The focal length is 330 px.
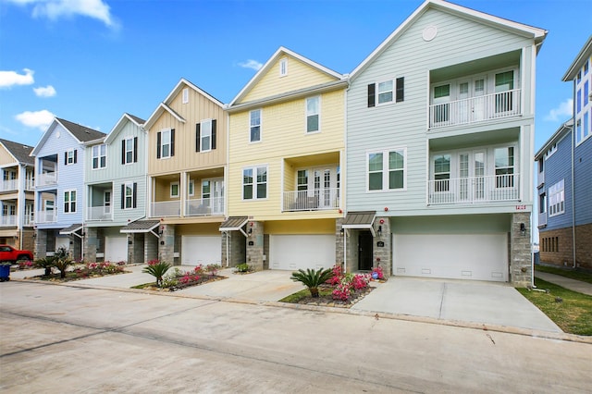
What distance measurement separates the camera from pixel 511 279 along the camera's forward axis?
1262 cm

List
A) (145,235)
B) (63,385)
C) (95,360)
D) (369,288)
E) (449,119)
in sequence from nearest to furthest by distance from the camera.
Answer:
(63,385) < (95,360) < (369,288) < (449,119) < (145,235)

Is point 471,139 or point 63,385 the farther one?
point 471,139

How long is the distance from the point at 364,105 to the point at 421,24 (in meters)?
4.21

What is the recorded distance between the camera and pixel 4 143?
31.4 metres

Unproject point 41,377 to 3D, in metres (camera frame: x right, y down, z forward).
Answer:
(-3.97, 2.82, 5.17)

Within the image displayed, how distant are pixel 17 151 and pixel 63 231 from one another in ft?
44.5

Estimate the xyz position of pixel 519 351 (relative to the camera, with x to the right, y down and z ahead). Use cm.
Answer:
(416, 289, 618)

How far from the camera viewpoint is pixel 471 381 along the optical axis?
4.96m

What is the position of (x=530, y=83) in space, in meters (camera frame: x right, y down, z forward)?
(8.89, -4.30, 12.58)

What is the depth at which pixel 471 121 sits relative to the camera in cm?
1368

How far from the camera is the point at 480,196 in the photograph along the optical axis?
46.5ft

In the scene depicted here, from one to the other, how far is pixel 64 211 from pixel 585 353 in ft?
103

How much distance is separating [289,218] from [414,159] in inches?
268

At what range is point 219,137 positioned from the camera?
20.1 metres

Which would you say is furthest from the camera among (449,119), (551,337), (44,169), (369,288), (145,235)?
(44,169)

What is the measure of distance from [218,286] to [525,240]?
39.3 ft

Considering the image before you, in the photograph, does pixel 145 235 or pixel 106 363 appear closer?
pixel 106 363

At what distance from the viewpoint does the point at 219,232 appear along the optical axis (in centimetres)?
2114

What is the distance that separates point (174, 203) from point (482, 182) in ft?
58.6

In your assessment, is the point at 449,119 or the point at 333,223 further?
the point at 333,223

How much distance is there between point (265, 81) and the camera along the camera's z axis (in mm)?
18781

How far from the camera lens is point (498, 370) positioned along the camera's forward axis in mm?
5359
